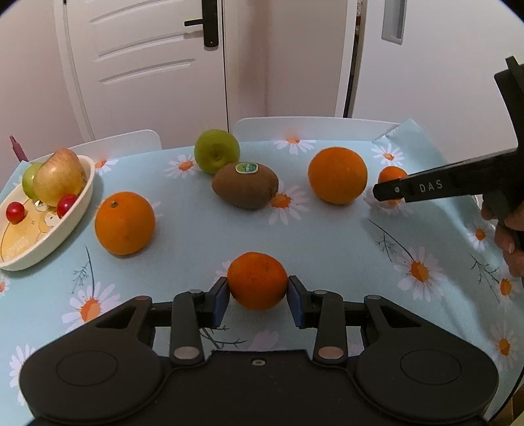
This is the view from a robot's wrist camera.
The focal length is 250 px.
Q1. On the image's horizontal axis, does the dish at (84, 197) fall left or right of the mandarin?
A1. Left

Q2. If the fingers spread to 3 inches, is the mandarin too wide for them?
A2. No

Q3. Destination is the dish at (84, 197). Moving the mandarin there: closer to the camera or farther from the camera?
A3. Farther

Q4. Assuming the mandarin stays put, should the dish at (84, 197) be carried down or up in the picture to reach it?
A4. Down

